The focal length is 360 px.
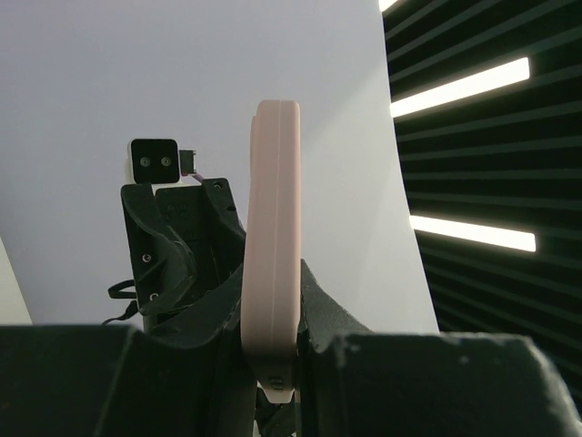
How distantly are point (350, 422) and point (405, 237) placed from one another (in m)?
1.03

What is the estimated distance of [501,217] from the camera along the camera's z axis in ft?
6.88

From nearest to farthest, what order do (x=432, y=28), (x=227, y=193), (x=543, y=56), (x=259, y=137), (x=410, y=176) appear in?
1. (x=259, y=137)
2. (x=227, y=193)
3. (x=543, y=56)
4. (x=432, y=28)
5. (x=410, y=176)

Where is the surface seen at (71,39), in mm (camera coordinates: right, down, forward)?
(-427, -358, 692)

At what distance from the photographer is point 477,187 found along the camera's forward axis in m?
2.21

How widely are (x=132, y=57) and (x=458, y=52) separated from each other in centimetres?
197.1

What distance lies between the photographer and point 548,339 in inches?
78.57

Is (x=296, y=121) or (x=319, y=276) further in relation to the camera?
(x=319, y=276)

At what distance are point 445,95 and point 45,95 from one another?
7.175 feet

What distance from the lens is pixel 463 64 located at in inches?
83.64

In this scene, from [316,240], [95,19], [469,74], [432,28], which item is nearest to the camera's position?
[95,19]

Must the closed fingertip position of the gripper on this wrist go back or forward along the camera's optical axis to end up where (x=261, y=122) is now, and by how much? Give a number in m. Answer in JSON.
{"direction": "back", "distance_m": 0.044}

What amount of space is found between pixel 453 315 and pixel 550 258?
1.05 m

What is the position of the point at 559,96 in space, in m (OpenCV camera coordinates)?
(1.232, -0.571, 1.608)

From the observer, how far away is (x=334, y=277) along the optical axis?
0.94 metres

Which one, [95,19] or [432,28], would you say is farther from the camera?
[432,28]

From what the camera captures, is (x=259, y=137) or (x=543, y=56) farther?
(x=543, y=56)

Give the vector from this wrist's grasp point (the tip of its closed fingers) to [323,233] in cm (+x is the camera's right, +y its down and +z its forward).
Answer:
(9.3, 1.1, 77.8)

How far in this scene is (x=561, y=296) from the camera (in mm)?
1869

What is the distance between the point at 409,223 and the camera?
1014 mm

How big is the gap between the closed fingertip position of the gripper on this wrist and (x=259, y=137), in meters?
0.06

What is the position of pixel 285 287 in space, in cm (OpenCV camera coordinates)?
(-0.1, 1.5, 8.1)

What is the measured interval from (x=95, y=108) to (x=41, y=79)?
105 mm

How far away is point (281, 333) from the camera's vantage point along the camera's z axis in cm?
7.8

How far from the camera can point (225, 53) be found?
794mm

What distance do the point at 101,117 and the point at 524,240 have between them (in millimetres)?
2097

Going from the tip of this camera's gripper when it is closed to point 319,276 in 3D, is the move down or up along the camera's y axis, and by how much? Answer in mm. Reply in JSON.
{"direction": "down", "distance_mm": 122}
